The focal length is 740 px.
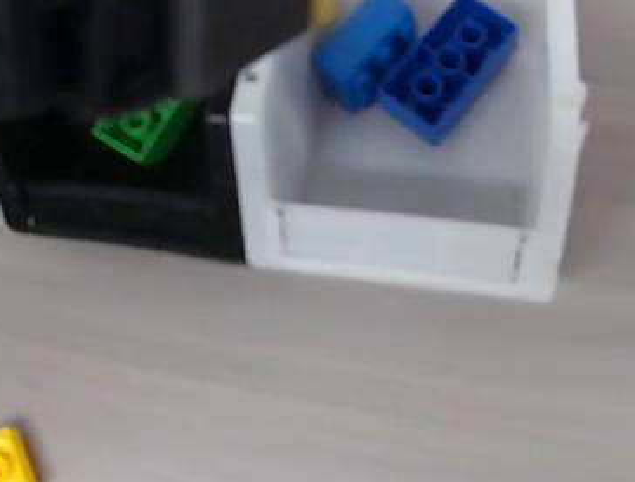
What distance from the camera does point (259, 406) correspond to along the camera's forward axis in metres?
0.300

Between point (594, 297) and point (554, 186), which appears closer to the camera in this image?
point (554, 186)

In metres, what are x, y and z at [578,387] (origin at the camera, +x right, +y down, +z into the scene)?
(0.106, 0.059, 0.275)

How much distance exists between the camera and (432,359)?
0.291m

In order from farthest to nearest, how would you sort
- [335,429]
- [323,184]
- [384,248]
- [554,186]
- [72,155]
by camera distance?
[72,155], [323,184], [335,429], [384,248], [554,186]

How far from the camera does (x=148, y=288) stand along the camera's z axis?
1.072ft

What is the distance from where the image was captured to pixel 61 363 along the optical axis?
32.5cm

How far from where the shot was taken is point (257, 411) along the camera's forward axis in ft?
0.983

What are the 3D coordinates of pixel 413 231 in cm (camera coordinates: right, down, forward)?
(3.5, -0.3, 26.3)

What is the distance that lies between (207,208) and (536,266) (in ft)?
0.418

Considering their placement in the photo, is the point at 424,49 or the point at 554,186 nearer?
the point at 554,186

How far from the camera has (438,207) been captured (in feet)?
1.007

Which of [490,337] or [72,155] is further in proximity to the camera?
[72,155]

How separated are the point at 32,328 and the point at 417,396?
0.185 m

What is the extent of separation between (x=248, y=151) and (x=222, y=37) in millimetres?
114

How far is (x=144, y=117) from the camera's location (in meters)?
0.325

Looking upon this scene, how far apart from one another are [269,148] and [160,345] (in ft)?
0.361

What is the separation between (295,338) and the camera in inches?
12.04

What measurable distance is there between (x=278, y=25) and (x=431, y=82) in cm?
15.8

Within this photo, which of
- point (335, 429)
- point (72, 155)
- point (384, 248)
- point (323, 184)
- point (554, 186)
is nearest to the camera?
point (554, 186)

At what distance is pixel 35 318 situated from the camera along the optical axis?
33.5 cm

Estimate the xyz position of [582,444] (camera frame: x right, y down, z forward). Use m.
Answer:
(0.108, 0.081, 0.268)

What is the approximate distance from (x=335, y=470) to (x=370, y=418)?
0.083 ft
